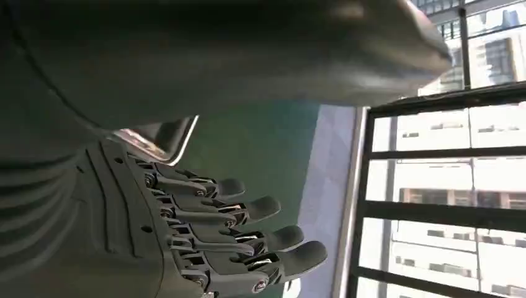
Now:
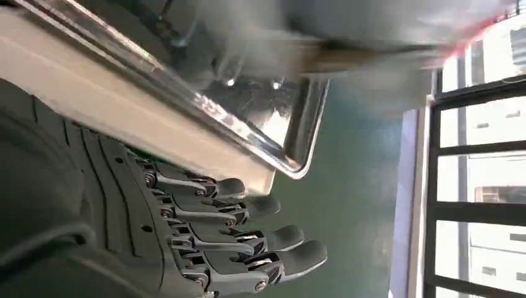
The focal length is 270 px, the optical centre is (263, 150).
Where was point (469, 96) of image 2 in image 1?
[401, 107]
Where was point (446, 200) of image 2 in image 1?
[374, 200]
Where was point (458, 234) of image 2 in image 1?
[382, 229]
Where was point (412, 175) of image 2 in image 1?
[348, 175]
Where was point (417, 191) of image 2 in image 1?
[351, 190]
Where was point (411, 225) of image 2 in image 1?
[343, 221]
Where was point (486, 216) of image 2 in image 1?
[405, 215]
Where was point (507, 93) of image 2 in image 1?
[429, 107]
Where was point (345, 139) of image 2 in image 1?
[255, 136]
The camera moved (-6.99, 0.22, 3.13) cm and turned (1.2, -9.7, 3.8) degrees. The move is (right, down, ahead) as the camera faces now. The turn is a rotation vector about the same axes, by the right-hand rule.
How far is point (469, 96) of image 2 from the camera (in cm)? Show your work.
In image 1: (401, 107)
Lens distortion: small
Corrected for the turn = (401, 107) rotated by (-1.2, 9.7, -3.8) degrees = (461, 97)
Parallax in x = 461 - 469 = -8 px, too small to triangulate
Depth by eye ≈ 244.2 cm
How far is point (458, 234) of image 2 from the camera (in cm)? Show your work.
In image 1: (382, 229)
Lens distortion: small
Corrected for the turn = (382, 229) rotated by (-1.2, 9.7, -3.8) degrees = (449, 233)
Parallax in x = 449 - 458 = -9 px, too small to triangulate
Depth by eye ≈ 222.7 cm
